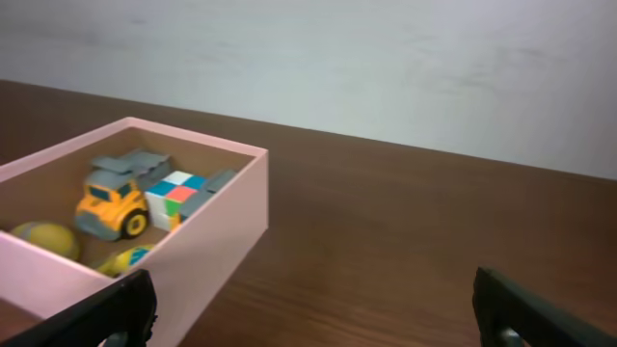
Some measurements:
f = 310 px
Q: what's the real distance pixel (398, 121) to pixel (225, 105)
Give it in metres. A rough figure will do. Just the number.
A: 0.36
Q: What's the camera depth reading for pixel (225, 105) (metres)? A rough figure will do. Just the number.
A: 0.67
Q: Estimate the distance from the camera to pixel (460, 73). Give it in metres. A rough figure will do. Just the number.
A: 0.53
Q: I'd like the distance from the camera to pixel (516, 153). Give it in metres. A rough figure will do. Just the number.
A: 0.57
Q: the depth at pixel (600, 169) (metres)? A rough figure will do. Just the number.
A: 0.54
Q: Between pixel (398, 121) and pixel (242, 293), which is further from where the shot was taken?
A: pixel (398, 121)
Q: If you stretched a string from pixel (242, 293) straight to pixel (600, 169), how long would it be (metres)? A rough figure will do. Just the number.
A: 0.64
Q: distance from camera to pixel (158, 261) (metres)? A rough figure will do. Just the number.
A: 0.20
